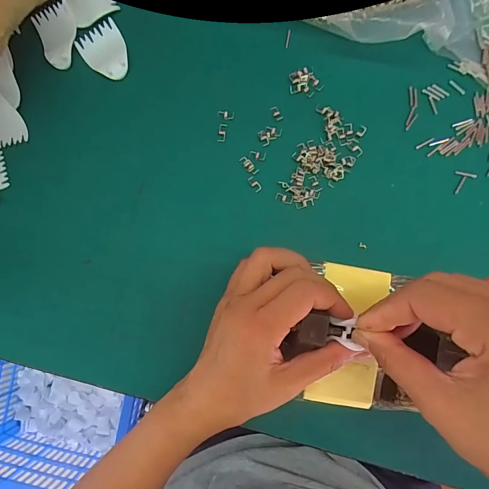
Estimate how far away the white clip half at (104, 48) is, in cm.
30.8
